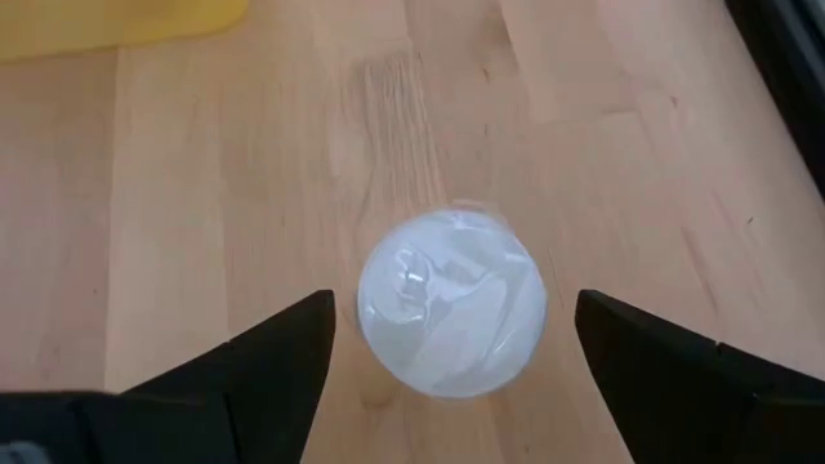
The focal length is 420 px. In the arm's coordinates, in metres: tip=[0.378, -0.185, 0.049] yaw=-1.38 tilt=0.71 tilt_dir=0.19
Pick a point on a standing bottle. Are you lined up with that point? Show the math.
Standing bottle: at (453, 303)
Spot straight below the gripper: (454, 304)
Gap right in the image ≈ -0.001 m
Gap up in the image ≈ -0.001 m
Image right, in the arm's axes = (cos(yaw), sin(yaw)) = (cos(-1.38), sin(-1.38)) = (0.190, -0.982)
Image up, in the arm's axes = (-sin(yaw), cos(yaw)) = (0.982, 0.190)
Move = gap right × image right + gap up × image up = -0.001 × (0.190, -0.982) + (-0.001) × (0.982, 0.190) = (-0.001, 0.001) m
Goal = tip + move = (0.378, -0.185) + (-0.001, 0.001) = (0.377, -0.184) m
Distance to move = √((-0.001)² + 0.001²) = 0.001 m
Lined up (within 0.02 m)? 0.001 < 0.02, so yes
